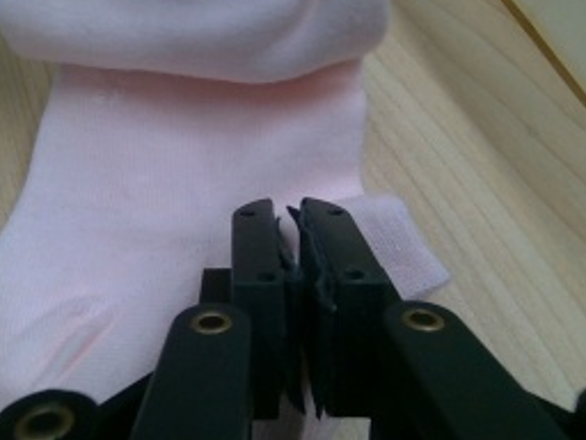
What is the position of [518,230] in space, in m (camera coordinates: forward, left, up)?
(0.137, -0.059, -0.003)

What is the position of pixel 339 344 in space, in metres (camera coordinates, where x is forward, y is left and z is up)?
(0.066, -0.006, -0.016)

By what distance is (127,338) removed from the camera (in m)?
0.094

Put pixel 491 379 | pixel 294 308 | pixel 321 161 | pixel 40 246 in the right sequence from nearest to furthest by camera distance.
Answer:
pixel 491 379 → pixel 294 308 → pixel 40 246 → pixel 321 161

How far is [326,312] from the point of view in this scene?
0.067 metres

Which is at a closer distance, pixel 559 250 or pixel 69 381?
pixel 69 381

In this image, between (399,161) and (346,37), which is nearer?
(346,37)

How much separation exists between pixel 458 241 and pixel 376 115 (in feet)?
0.136

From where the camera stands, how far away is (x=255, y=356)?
66 mm

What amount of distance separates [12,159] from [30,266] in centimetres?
3.5

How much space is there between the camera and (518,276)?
0.131 meters

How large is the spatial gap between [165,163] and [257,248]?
46 mm

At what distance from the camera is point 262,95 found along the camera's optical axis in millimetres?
120

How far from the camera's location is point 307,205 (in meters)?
0.089

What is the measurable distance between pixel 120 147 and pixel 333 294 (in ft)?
0.223

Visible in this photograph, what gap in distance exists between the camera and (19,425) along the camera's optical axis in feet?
0.167

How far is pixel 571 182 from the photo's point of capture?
0.483 ft

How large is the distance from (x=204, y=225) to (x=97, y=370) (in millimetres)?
35

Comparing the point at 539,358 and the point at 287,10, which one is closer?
the point at 287,10

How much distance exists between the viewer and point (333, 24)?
0.103 metres

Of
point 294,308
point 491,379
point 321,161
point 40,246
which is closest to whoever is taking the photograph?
point 491,379

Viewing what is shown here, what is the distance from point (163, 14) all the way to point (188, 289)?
58mm

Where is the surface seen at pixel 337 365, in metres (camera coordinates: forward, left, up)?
(0.067, -0.006, -0.019)
